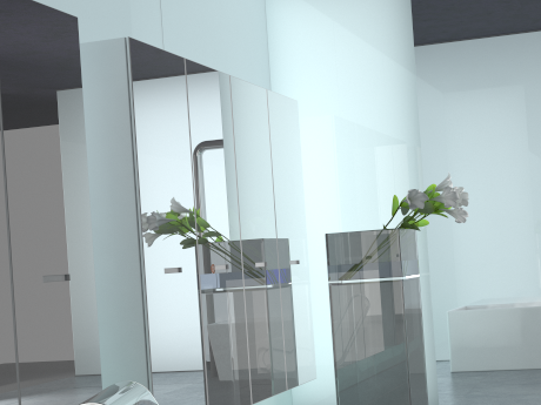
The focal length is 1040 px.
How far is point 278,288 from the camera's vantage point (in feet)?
24.9

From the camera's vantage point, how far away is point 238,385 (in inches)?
266

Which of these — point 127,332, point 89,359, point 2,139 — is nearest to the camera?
point 2,139

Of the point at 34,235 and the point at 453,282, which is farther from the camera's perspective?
the point at 453,282

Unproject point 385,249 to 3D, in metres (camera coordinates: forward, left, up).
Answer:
(7.73, -0.85, -0.35)

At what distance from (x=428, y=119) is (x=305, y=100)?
385 centimetres

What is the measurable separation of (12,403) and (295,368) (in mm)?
3537

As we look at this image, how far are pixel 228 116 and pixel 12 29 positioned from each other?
239 cm

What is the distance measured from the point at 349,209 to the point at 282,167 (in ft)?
3.31

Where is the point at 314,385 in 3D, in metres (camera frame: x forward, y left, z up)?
(8.72, -0.37, -1.54)

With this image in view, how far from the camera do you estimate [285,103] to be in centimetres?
806

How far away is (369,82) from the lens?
864 cm

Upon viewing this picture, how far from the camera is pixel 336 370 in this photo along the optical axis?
783 centimetres

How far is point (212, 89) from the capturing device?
678 centimetres

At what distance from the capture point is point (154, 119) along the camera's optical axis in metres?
5.99

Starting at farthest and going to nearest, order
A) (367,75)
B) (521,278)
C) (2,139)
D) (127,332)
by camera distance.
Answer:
(521,278) → (367,75) → (127,332) → (2,139)

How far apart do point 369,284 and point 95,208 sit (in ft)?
8.65

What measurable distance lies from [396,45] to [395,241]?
181 centimetres

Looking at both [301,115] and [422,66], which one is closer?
[301,115]

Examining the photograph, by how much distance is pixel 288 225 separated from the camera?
25.9 feet

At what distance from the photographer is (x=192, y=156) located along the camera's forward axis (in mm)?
6407

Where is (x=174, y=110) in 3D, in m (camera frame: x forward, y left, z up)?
(6.24, 0.56, 0.54)

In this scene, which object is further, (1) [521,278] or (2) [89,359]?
(1) [521,278]
